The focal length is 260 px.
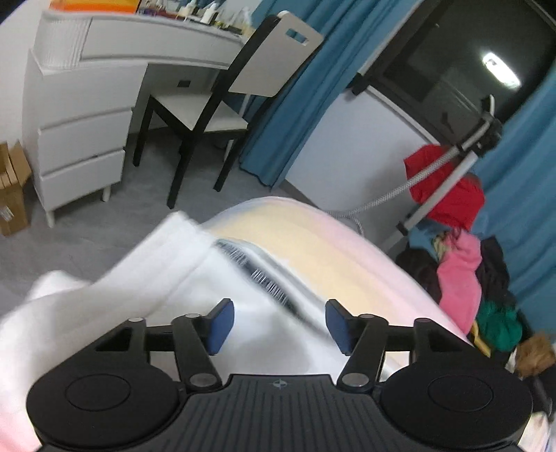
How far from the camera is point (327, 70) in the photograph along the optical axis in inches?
46.81

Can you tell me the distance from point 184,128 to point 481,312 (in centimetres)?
151.8

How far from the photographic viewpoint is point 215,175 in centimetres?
145.7

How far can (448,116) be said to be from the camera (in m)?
1.112

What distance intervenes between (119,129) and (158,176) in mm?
497

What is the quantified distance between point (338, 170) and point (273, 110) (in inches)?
20.96

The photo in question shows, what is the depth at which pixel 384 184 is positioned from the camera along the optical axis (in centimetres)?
138.1

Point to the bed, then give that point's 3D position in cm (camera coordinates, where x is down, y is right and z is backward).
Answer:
[333, 243], at (0.3, 7.9, -36.8)

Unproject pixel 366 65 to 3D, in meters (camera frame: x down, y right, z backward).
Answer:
(-1.023, 0.512, -1.195)

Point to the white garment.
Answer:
(146,278)

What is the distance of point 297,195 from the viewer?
1.676m

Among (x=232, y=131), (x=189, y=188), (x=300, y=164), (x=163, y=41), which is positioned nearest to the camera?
(x=163, y=41)

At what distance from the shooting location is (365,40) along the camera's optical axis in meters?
1.004

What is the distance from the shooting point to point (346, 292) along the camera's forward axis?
319 mm

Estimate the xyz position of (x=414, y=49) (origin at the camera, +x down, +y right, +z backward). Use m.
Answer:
(-1.124, 0.799, -1.050)

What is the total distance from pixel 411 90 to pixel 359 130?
42.6 cm

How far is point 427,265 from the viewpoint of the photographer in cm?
102.3

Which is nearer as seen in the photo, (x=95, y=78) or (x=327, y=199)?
(x=95, y=78)

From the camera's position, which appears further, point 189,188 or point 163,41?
point 189,188
